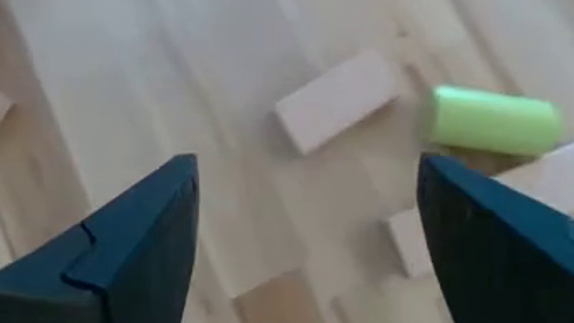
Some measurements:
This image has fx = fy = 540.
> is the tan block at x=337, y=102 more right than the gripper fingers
yes
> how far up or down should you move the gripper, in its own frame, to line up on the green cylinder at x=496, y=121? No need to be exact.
down by 6 cm
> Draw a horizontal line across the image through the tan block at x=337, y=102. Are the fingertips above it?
no
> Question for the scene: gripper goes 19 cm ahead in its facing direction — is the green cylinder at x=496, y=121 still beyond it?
no
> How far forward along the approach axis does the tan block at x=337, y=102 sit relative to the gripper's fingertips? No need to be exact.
roughly 16 cm
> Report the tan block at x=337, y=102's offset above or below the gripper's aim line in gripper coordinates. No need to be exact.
down by 5 cm
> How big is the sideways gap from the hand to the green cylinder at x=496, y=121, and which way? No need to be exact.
right by 10 cm
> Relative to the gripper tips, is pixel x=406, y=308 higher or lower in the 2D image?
lower
